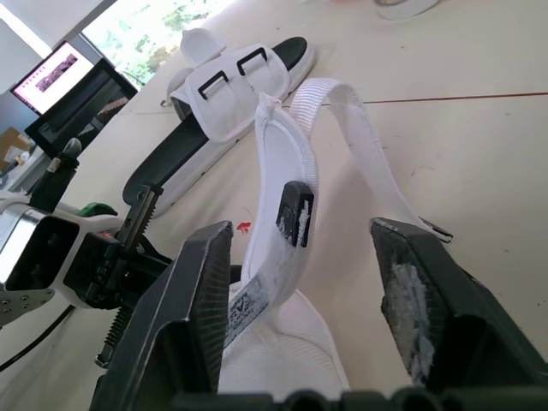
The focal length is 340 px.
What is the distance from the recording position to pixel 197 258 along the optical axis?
0.076 metres

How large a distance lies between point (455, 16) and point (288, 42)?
16.9 centimetres

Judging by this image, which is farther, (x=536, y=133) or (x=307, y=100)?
(x=536, y=133)

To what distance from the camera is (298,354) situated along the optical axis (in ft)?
0.570

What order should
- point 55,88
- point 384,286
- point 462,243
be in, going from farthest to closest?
point 55,88 → point 462,243 → point 384,286

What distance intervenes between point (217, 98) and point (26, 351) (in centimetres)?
31.0

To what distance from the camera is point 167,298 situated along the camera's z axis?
67mm

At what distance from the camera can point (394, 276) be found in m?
0.085

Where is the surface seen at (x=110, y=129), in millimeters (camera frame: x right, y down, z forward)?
(-331, -159, 666)

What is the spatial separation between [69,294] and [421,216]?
0.718 ft

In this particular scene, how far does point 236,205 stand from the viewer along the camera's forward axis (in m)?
0.284

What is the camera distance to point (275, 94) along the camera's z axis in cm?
34.1

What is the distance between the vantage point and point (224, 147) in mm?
347

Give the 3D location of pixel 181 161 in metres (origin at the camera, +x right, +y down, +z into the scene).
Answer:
(-0.097, -0.049, 0.343)

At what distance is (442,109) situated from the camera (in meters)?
0.225

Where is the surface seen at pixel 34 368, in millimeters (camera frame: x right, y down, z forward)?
(-222, 146, 305)

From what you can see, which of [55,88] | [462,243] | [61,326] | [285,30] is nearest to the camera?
[462,243]

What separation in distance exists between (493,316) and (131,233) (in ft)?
0.661

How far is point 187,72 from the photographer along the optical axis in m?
0.392

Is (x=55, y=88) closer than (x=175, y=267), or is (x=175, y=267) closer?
(x=175, y=267)

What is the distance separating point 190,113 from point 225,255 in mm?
328

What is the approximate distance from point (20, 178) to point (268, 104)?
141.0 cm
